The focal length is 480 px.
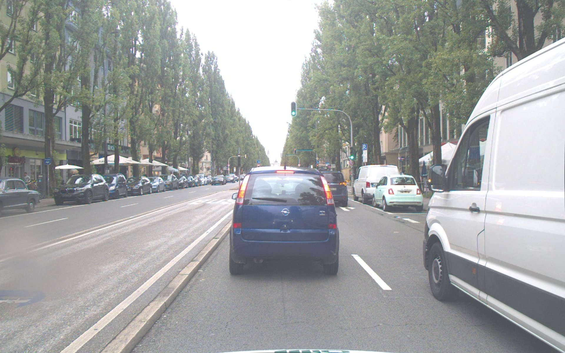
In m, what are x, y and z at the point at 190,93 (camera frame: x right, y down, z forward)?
(-15.60, -12.40, 76.68)

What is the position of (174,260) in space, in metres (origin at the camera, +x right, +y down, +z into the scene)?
(-1.85, 1.35, 7.76)

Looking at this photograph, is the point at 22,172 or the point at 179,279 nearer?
the point at 179,279

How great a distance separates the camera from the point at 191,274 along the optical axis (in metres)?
6.84

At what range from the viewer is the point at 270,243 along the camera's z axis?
6747mm

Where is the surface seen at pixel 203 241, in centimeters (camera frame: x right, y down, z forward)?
(-177, 137, 1010)

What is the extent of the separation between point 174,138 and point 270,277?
6553 centimetres

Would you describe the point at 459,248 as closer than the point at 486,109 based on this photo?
No

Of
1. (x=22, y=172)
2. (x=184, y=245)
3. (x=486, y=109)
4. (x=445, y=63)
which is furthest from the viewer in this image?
(x=22, y=172)

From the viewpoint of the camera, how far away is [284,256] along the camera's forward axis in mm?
6744

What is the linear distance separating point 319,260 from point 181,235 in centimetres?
494

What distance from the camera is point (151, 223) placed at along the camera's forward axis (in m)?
13.8

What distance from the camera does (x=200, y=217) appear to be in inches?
612

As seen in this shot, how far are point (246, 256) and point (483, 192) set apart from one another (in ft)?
11.1

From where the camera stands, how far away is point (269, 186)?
747 cm

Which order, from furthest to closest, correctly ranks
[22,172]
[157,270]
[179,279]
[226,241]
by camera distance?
[22,172] → [226,241] → [157,270] → [179,279]

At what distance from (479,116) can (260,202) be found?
3257 millimetres

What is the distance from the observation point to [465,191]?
5204 mm

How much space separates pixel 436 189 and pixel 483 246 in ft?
3.09

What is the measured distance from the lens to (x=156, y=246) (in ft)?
30.8

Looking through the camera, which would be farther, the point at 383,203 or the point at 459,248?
the point at 383,203

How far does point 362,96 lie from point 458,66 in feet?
117

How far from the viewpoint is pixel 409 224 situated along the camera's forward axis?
14428mm
